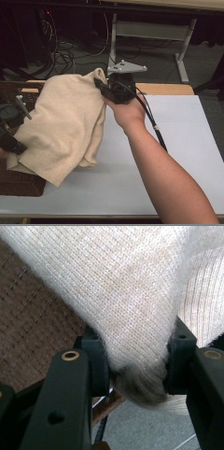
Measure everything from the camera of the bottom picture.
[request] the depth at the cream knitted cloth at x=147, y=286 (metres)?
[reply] The camera is separated from the cream knitted cloth at x=147, y=286 by 0.080 m.
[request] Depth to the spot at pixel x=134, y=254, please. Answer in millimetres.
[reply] From the viewpoint of this photo, the spot at pixel x=134, y=254 is 76 mm away.
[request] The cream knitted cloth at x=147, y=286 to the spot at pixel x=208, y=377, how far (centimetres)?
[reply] Measured point to point, the cream knitted cloth at x=147, y=286 and the spot at pixel x=208, y=377 are 4.1 cm apart.
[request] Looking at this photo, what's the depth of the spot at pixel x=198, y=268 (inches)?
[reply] From where the picture was taken, the spot at pixel x=198, y=268 is about 4.5 in away.
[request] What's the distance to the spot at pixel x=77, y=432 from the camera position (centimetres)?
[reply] From the viewpoint of this photo, the spot at pixel x=77, y=432 is 5.0 cm away.
